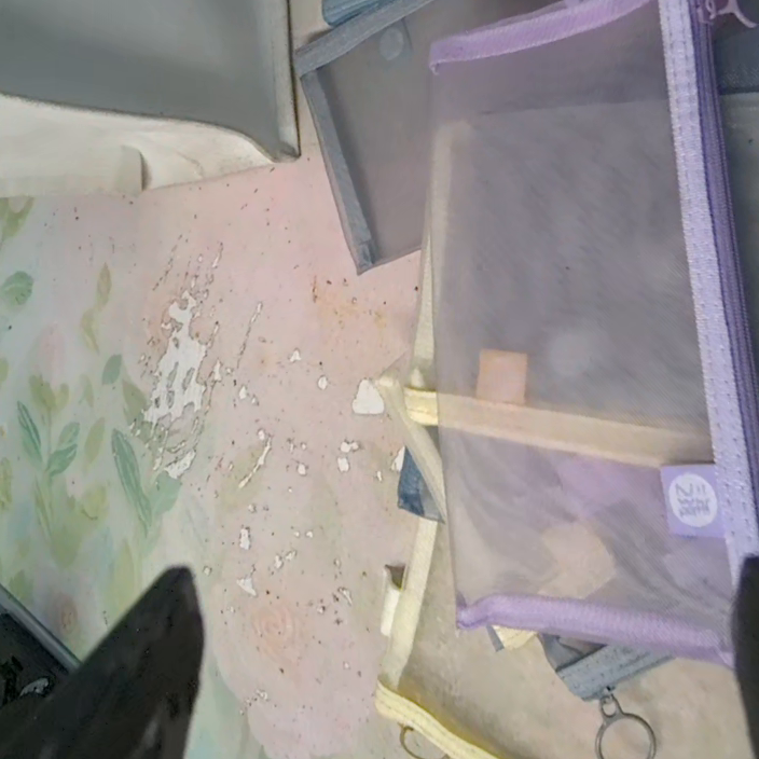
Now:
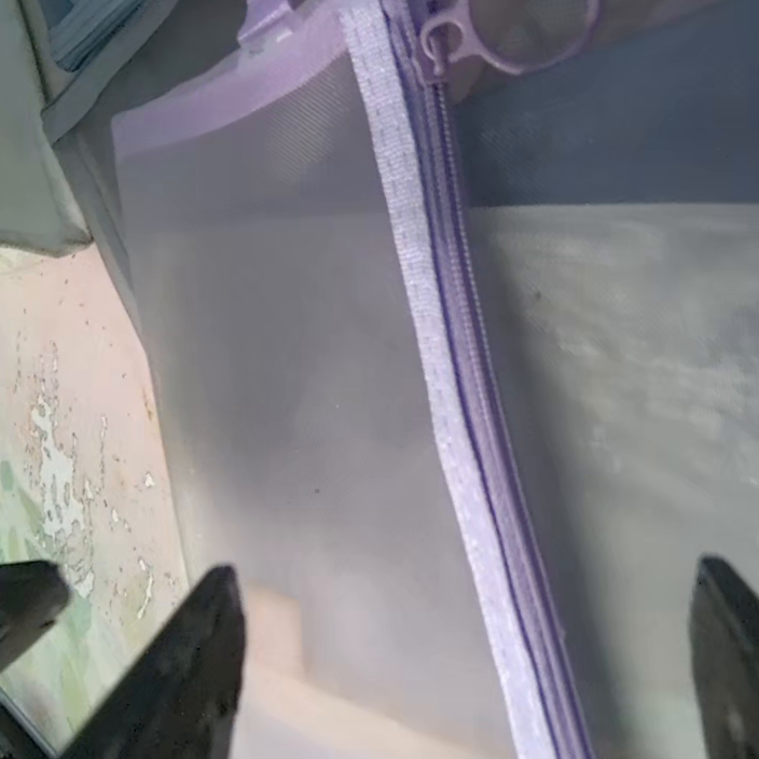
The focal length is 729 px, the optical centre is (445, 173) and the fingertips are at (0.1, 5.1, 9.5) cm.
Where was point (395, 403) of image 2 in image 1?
[636, 213]
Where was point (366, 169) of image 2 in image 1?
[648, 71]
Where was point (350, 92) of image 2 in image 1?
[651, 24]
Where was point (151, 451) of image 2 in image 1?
[306, 329]
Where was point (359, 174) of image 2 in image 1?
[643, 74]
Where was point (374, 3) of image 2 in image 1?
out of view
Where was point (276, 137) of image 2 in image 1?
[579, 53]
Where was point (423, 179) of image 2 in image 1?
[696, 69]
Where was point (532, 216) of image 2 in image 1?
[751, 98]
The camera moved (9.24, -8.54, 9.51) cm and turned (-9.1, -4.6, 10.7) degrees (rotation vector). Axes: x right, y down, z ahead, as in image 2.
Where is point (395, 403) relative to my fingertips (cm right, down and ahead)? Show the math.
Match in image 1: (636, 213)
Lens distortion: small
Corrected for the turn = (636, 213) rotated by (9.1, 4.6, -10.7) degrees = (695, 54)
Shift in y = 54 - 403 = -349 px
Pixels from centre = 54 - 173 = -119 px
Depth = (focal length × move down - pixels from centre × move ahead) / shift = (729 × (-8.54) - (-119) × 9.51) / (-349) = (-6225.66 - (-1131.69)) / (-349) = -5093.97 / (-349) = 14.6 cm
Right of the camera ≈ -1.0 cm
Down from the camera ≈ 4.3 cm
From the fingertips = (right, down, depth) - fingertips = (-1.0, 4.3, 14.6) - (0.1, 5.1, 9.5) = (-1.1, -0.8, 5.1) cm
Would the fingertips close on that exact spot? no
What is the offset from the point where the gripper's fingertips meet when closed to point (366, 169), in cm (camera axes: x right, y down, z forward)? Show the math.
Match in image 1: (648, 71)
Lens distortion: small
Corrected for the turn = (648, 71) rotated by (9.1, 4.6, -10.7) degrees = (687, -99)
Shift in x = 687 - 366 = 321 px
Pixels from centre = 687 - 445 = 242 px
Depth = (focal length × move right - pixels from centre × move ahead) / shift = (729 × 9.24 - 242 × 9.51) / 321 = (6735.96 - 2301.42) / 321 = 4434.54 / 321 = 13.8 cm
Right of the camera = (x - centre x) × depth / focal length = (366 - 445) × 13.8 / 729 = -1.5 cm
Down from the camera = (y - centre y) × depth / focal length = (169 - 173) × 13.8 / 729 = -0.1 cm
From the fingertips = (right, down, depth) - fingertips = (-1.5, -0.1, 13.8) - (0.1, 5.1, 9.5) = (-1.6, -5.2, 4.3) cm
Would the fingertips close on that exact spot? no
